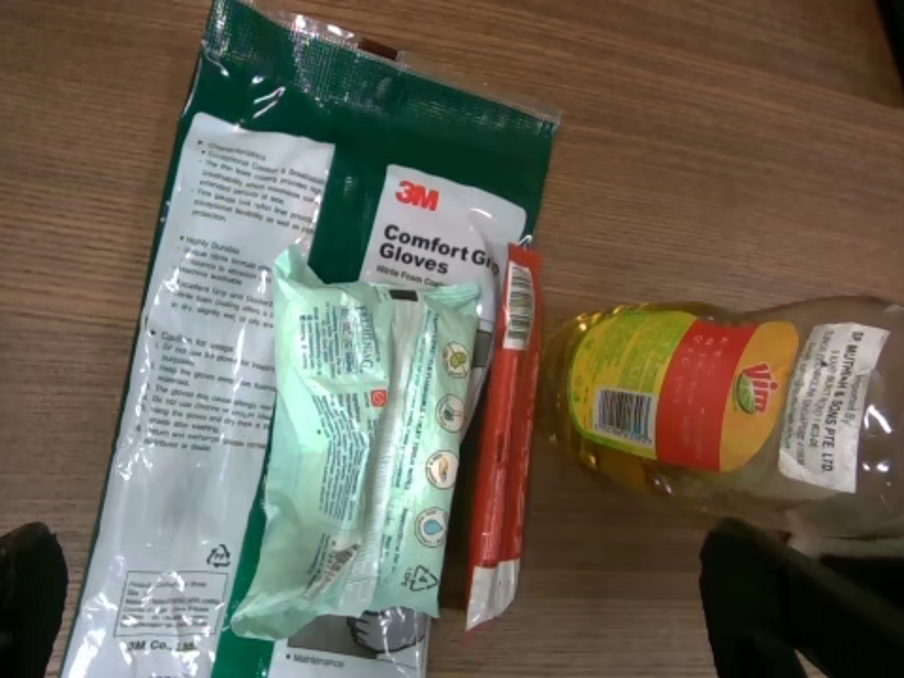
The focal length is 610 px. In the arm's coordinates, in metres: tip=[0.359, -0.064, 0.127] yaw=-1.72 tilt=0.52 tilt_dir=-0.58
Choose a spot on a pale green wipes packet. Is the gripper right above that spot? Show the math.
Pale green wipes packet: pixel (353, 452)
Going straight down, the gripper lands at: (307, 448)
Gap right in the image ≈ 0.013 m
Gap up in the image ≈ 0.000 m
Image right, in the arm's axes = (cos(yaw), sin(yaw)) = (cos(-1.72), sin(-1.72)) = (-0.149, -0.989)
Image up, in the arm's axes = (-sin(yaw), cos(yaw)) = (0.989, -0.149)
Move = gap right · image right + gap up · image up = 0.013 · (-0.149, -0.989) + 0.000 · (0.989, -0.149) = (-0.002, -0.013) m
Goal = tip + move = (0.359, -0.064) + (-0.002, -0.013) = (0.357, -0.077) m
Distance to move = √((-0.002)² + (-0.013)²) = 0.013 m
Lined up (within 0.02 m)? 0.013 < 0.02, so yes
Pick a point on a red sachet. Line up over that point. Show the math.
Red sachet: pixel (505, 434)
Going straight down, the gripper lands at: (307, 448)
Gap right in the image ≈ 0.077 m
Gap up in the image ≈ 0.000 m
Image right, in the arm's axes = (cos(yaw), sin(yaw)) = (cos(-1.72), sin(-1.72)) = (-0.149, -0.989)
Image up, in the arm's axes = (-sin(yaw), cos(yaw)) = (0.989, -0.149)
Move = gap right · image right + gap up · image up = 0.077 · (-0.149, -0.989) + 0.000 · (0.989, -0.149) = (-0.011, -0.076) m
Goal = tip + move = (0.359, -0.064) + (-0.011, -0.076) = (0.348, -0.140) m
Distance to move = √((-0.011)² + (-0.076)²) = 0.077 m
Lined up already (within 0.02 m)? 0.077 ≥ 0.02, so no
